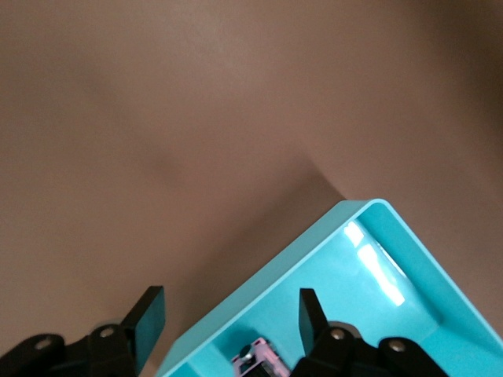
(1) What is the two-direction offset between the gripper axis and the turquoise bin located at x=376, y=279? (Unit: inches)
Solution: It's 7.0 inches to the right and 3.4 inches down.
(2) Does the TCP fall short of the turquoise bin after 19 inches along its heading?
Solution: No.
